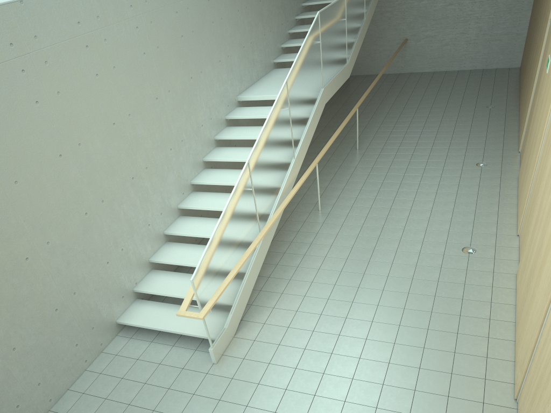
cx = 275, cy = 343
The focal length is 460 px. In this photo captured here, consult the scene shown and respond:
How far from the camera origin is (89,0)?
4782 millimetres

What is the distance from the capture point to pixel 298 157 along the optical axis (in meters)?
6.74

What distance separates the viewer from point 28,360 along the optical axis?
15.7ft

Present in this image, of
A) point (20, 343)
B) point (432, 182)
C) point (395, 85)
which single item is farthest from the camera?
point (395, 85)

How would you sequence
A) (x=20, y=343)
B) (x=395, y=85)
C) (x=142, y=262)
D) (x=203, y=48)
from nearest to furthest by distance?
(x=20, y=343) → (x=142, y=262) → (x=203, y=48) → (x=395, y=85)

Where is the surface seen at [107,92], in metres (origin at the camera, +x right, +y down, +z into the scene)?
(-1.91, -2.86, 5.20)

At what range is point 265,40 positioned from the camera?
8530 millimetres

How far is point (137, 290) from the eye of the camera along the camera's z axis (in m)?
6.11

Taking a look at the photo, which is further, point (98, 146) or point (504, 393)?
point (98, 146)

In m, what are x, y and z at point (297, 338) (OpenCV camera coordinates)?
(0.27, -0.06, 5.47)

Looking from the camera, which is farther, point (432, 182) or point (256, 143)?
point (432, 182)

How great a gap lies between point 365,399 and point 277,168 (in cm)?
341

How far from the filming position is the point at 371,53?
43.8 ft

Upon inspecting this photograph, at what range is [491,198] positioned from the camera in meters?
7.34

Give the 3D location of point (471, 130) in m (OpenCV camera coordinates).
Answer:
(4.09, -4.44, 9.52)

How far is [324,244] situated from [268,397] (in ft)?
10.0

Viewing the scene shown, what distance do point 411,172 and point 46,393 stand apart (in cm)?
709

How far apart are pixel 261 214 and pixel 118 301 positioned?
2.17 meters

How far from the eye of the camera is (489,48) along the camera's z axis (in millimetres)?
12288

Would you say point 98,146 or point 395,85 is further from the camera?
point 395,85

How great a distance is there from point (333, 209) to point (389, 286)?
2367 mm

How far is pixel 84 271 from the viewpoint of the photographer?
529cm

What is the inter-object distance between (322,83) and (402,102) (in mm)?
5174
